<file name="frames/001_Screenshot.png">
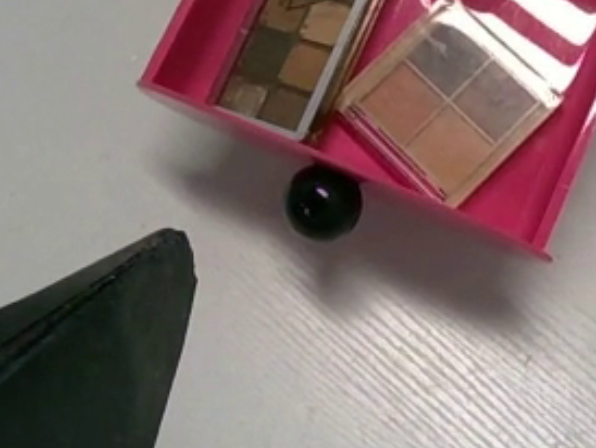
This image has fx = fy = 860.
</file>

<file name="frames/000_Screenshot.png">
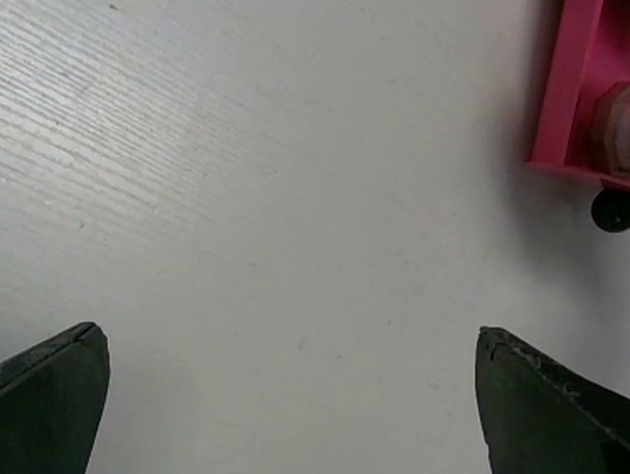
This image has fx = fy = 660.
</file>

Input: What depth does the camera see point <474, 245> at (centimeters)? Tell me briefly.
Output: It's about 39.6 cm away.
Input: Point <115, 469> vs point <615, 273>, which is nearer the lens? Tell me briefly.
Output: Point <115, 469> is nearer the lens.
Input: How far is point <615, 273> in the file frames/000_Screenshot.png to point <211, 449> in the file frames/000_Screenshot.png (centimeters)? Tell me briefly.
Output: Roughly 34.0 cm.
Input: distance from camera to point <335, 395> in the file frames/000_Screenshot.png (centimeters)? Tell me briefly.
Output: It's roughly 34.2 cm from the lens.
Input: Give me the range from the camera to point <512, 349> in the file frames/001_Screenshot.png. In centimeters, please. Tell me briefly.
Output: I'd say 36.1 cm.
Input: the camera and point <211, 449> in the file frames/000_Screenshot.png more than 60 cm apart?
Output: No
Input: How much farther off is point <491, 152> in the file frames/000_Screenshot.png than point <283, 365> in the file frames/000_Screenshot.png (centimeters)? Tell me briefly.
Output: My estimate is 7.7 cm.
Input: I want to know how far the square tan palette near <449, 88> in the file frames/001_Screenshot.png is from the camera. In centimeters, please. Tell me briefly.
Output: It's roughly 33.9 cm from the lens.
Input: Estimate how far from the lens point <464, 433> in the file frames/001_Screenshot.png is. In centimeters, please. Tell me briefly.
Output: Depth: 35.2 cm.
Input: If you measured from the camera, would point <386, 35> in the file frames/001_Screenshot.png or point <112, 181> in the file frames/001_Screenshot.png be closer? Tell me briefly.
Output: It's point <386, 35> in the file frames/001_Screenshot.png.
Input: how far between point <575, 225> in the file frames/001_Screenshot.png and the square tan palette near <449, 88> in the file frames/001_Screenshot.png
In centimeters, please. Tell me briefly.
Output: roughly 9.3 cm
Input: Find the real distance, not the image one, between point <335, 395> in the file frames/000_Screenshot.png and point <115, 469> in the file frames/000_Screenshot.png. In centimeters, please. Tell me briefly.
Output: The distance is about 11.8 cm.
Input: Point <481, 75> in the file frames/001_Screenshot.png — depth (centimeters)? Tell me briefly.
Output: Roughly 33.6 cm.
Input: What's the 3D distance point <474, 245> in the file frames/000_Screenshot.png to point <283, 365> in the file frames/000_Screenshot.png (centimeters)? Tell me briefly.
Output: I'd say 14.5 cm.
